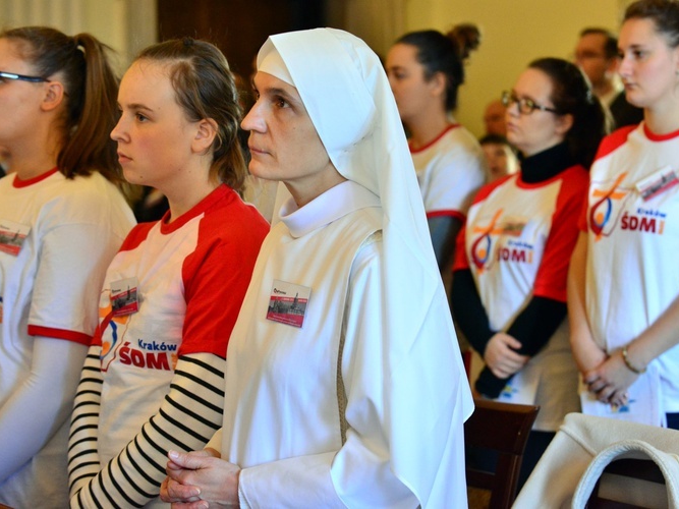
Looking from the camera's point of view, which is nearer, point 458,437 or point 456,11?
point 458,437

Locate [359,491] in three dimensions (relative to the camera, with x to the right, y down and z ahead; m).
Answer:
(0.03, 0.39, 1.47)

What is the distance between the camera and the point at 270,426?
158 centimetres

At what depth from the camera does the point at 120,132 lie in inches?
76.3

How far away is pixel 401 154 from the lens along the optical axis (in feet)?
4.98

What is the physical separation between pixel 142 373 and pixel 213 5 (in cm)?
388

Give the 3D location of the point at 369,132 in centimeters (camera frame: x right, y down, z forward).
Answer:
(5, -22, 161)

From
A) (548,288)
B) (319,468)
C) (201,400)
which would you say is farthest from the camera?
(548,288)

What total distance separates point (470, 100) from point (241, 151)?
4.21 metres

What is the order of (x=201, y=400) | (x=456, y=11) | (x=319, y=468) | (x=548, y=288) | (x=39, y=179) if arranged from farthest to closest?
(x=456, y=11)
(x=548, y=288)
(x=39, y=179)
(x=201, y=400)
(x=319, y=468)

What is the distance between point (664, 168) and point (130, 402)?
5.32ft

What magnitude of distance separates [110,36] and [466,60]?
4.94ft

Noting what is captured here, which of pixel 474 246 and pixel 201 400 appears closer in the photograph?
pixel 201 400

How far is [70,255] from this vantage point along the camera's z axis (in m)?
2.17

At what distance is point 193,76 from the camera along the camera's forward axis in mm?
1933

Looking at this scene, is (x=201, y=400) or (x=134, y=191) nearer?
(x=201, y=400)

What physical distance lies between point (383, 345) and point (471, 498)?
5.56ft

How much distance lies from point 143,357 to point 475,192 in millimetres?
1750

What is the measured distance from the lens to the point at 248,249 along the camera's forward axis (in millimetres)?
1863

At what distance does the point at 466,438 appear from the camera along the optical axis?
188cm

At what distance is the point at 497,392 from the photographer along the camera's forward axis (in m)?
2.89

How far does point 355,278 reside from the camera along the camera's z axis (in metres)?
1.50

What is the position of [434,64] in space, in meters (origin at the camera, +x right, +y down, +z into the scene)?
(0.38, -0.75, 3.51)
